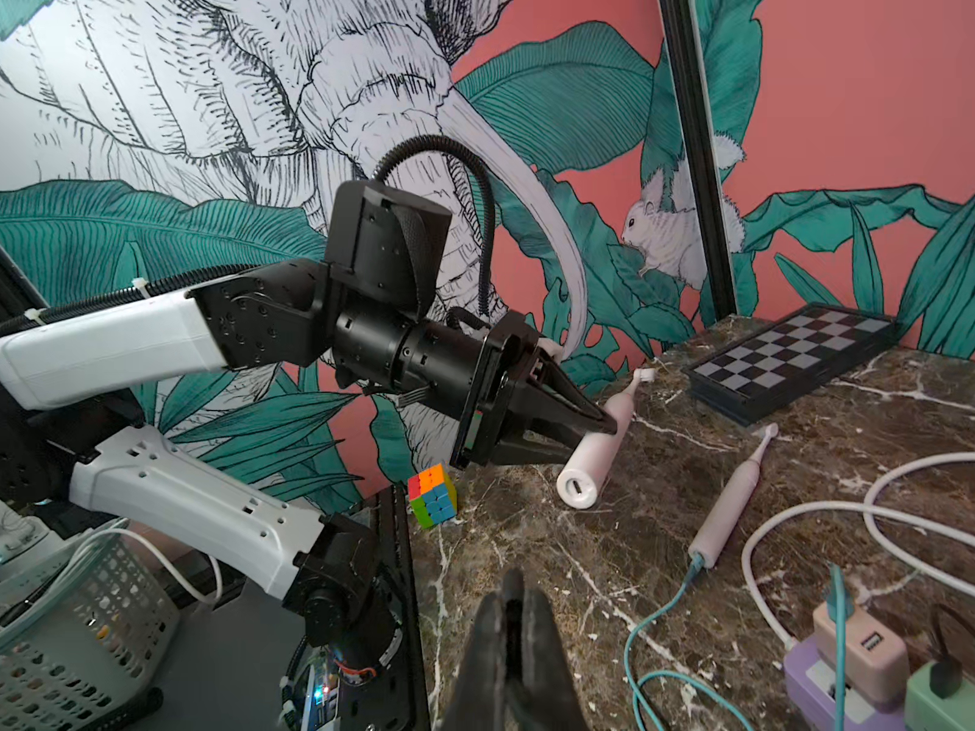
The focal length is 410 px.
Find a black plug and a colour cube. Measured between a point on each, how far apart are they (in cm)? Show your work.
Black plug: at (946, 676), depth ≈ 20.6 cm
Colour cube: at (430, 488), depth ≈ 58.1 cm
Difference in the image plane ≈ 33.2 cm
Depth difference = 58.1 − 20.6 = 37.5 cm
Total distance = √(difference in the image plane² + depth difference²) = √(33.2² + 37.5²) = 50.1 cm
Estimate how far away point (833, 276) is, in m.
0.63
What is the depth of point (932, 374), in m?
0.49
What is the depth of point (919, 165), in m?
0.48
